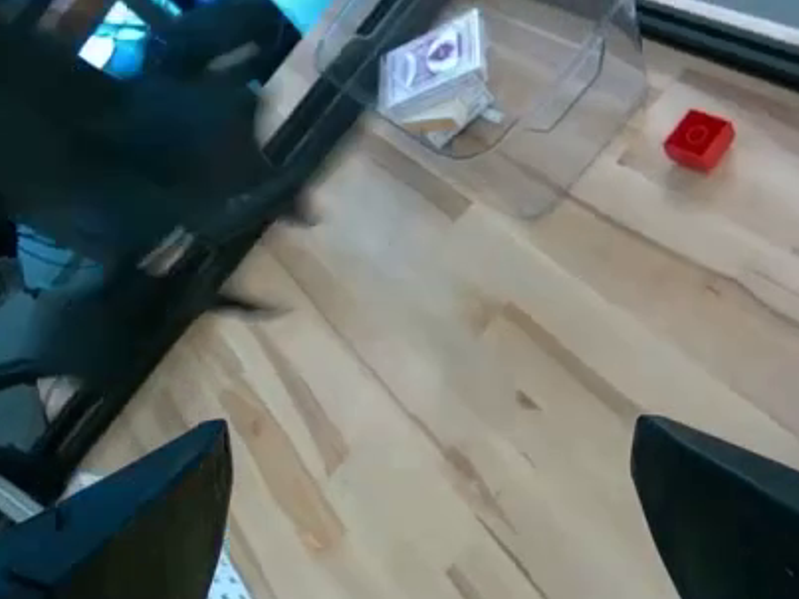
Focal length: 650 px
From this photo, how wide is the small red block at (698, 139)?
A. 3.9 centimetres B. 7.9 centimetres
A. 3.9 centimetres
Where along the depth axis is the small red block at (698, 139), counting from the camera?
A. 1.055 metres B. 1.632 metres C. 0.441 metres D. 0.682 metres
C. 0.441 metres
